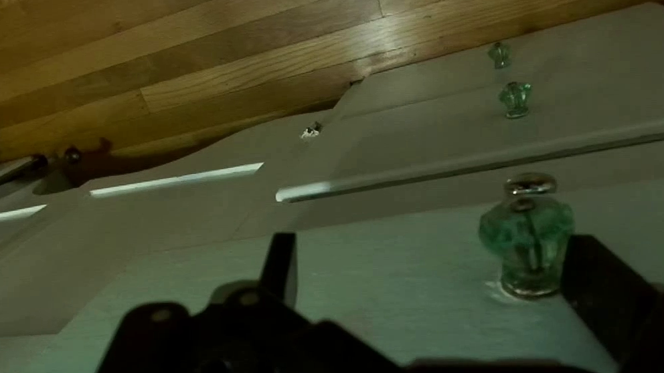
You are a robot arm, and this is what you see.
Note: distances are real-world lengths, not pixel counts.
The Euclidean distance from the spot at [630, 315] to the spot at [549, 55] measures 0.555 m.
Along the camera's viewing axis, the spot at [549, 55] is 0.606 m out.
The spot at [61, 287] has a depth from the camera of 0.467 m.
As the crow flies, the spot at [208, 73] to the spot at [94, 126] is 0.321 m.
